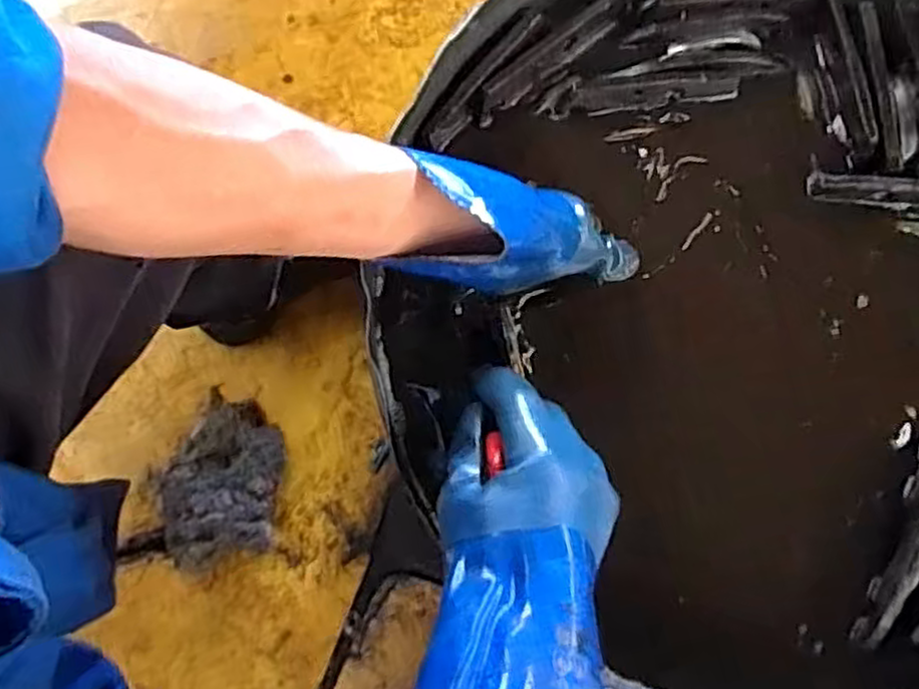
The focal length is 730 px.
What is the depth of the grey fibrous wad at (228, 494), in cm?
83.2
